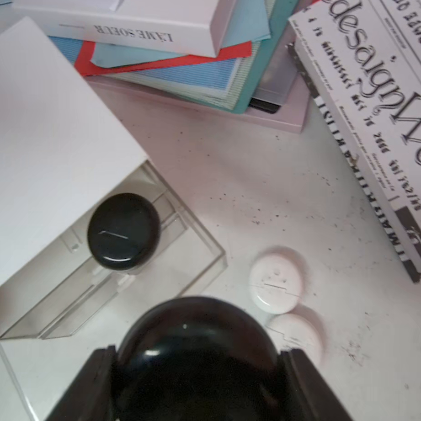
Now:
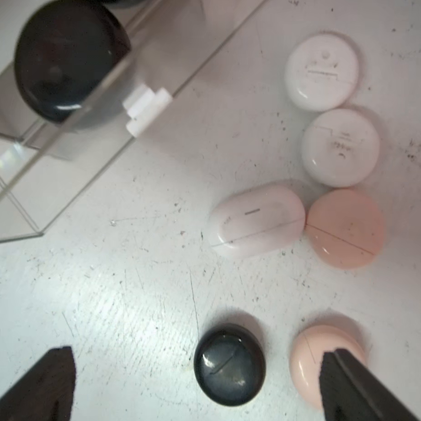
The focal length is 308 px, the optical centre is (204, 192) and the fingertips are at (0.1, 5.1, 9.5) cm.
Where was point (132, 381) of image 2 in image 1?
out of view
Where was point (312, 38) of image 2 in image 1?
[268, 256]
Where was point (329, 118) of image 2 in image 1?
[281, 323]
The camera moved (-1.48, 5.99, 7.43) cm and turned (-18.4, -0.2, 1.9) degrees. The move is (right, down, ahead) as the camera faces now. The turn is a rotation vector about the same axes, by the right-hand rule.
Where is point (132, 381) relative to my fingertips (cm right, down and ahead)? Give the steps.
Match in image 1: out of view, so can't triangulate
Estimated depth ≈ 23.3 cm
Right of the camera ≈ -5.4 cm
Down from the camera ≈ 13.3 cm
From the fingertips = (right, down, depth) - fingertips = (-5.4, 13.3, 23.3) - (0.1, 5.1, 9.5) = (-5.5, 8.2, 13.8) cm
Would the fingertips close on that exact spot? no
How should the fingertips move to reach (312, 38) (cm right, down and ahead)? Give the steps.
Match in image 1: (268, 256)
Lens distortion: small, but non-square pixels can throw off triangulation
Estimated depth ≈ 21.0 cm
Right of the camera ≈ 7.4 cm
Down from the camera ≈ -9.8 cm
From the fingertips = (right, down, depth) - fingertips = (7.4, -9.8, 21.0) - (0.1, 5.1, 9.5) = (7.3, -14.9, 11.5) cm
Would the fingertips close on that exact spot? no
